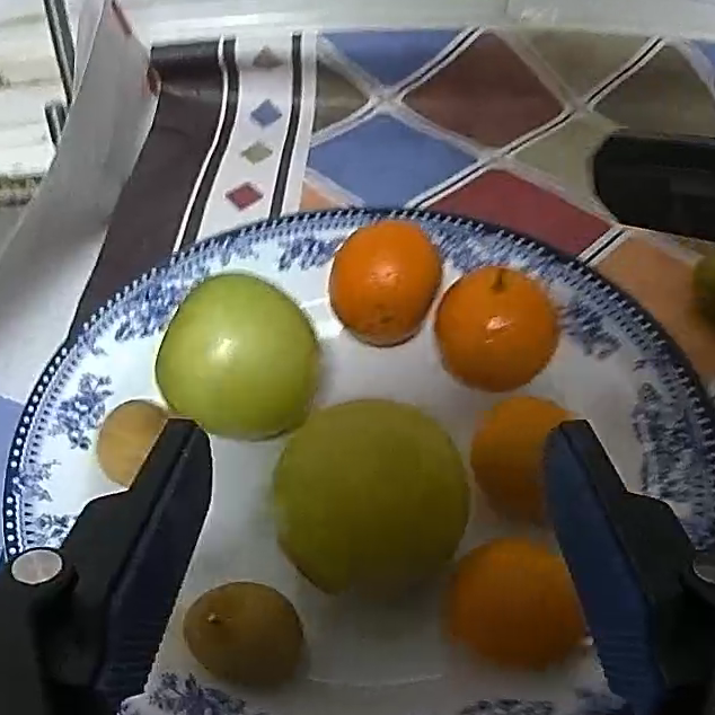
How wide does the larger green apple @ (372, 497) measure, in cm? roughly 4.7 centimeters
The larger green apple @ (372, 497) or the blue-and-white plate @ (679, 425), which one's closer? the larger green apple
